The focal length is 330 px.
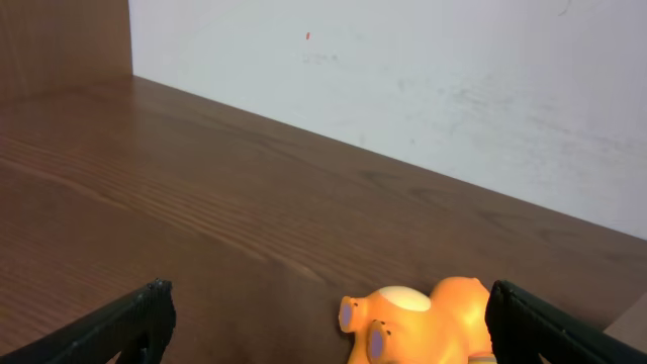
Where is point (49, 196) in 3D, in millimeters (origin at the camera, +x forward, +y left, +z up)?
(338, 289, -14)

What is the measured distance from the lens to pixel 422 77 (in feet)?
1.766

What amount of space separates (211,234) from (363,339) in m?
0.194

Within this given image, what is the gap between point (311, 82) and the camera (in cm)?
59.2

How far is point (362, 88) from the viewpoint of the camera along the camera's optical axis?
1.878ft

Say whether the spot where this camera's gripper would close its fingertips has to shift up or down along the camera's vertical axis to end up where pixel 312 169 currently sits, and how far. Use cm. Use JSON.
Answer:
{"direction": "up", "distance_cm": 5.5}

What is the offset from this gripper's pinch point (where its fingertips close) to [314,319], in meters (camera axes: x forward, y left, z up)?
(0.190, 0.009, -0.085)

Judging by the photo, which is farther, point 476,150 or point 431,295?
point 476,150

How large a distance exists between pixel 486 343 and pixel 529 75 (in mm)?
422

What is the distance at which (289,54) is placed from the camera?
0.579 meters

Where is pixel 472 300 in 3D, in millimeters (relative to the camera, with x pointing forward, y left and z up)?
(258, -116, -93)

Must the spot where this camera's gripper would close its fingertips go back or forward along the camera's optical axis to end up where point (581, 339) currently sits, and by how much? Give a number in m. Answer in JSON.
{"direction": "back", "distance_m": 0.033}

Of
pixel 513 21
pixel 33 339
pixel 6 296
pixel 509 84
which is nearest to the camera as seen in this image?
pixel 33 339

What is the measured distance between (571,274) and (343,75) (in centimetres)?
45.0

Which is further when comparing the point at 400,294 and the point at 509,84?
the point at 509,84

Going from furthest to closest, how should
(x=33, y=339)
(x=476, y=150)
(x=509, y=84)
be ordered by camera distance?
(x=476, y=150) > (x=509, y=84) > (x=33, y=339)

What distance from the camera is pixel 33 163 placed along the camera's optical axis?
378 millimetres

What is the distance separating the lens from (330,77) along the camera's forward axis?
0.579 metres

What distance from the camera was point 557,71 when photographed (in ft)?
1.589

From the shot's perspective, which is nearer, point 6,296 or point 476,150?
point 6,296

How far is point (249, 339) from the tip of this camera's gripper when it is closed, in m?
0.193

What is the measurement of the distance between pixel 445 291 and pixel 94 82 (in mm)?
700

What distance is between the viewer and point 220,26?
0.590 m

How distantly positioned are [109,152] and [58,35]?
26.5 cm

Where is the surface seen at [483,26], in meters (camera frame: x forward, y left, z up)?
(0.484, -0.235, 0.232)

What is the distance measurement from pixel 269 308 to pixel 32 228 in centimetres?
23.3

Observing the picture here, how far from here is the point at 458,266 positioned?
1.284 ft
